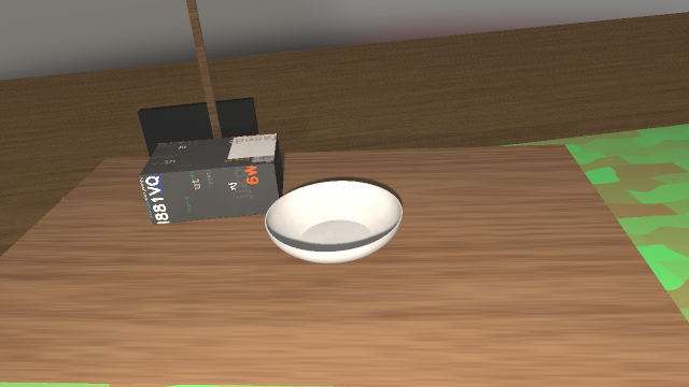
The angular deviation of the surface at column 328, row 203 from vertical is 51°.
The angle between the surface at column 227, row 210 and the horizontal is 90°.
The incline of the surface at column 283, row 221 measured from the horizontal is 43°.
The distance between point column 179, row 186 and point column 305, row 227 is 144 mm.
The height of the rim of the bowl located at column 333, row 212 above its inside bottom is 31 mm.
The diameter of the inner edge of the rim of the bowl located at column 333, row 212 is 132 mm.
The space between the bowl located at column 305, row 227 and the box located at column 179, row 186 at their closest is 23 mm.
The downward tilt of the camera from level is 29°.
